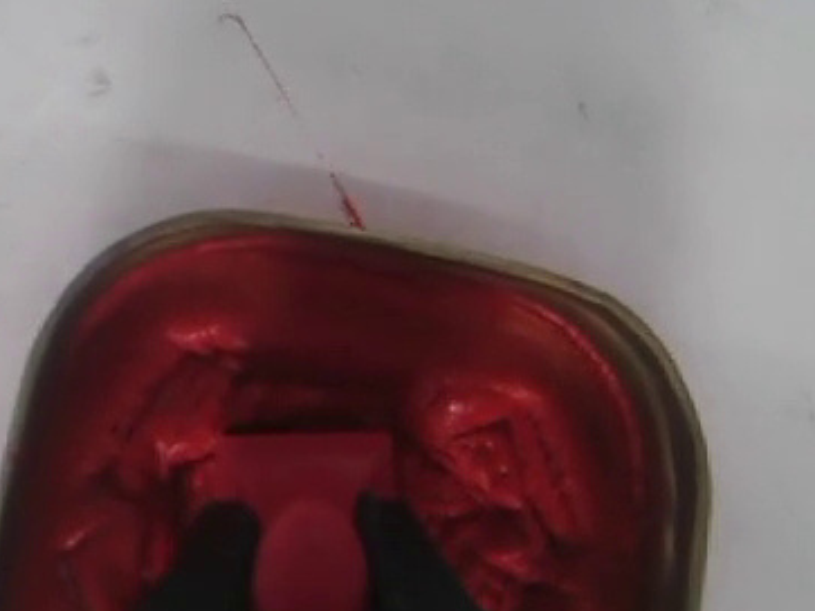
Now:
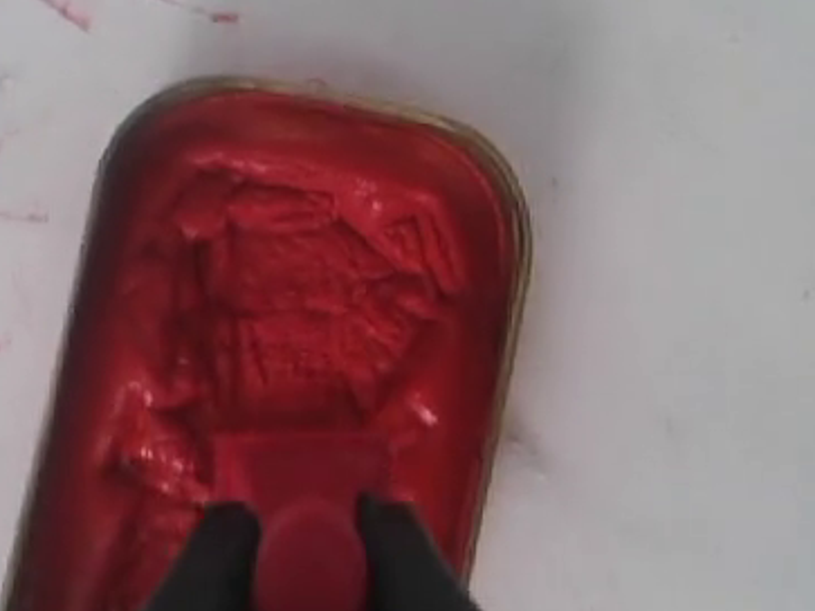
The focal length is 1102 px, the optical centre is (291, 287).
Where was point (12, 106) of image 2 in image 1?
out of view
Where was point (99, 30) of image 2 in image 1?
out of view
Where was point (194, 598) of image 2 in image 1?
on the gripper
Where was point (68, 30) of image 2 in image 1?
out of view
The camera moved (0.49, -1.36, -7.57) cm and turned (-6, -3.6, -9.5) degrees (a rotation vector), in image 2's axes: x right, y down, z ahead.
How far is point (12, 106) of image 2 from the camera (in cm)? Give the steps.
Match in image 1: out of view, so can't triangulate
Estimated depth: about 23.2 cm
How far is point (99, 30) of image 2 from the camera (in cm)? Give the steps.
Match in image 1: out of view, so can't triangulate
Estimated depth: about 23.3 cm
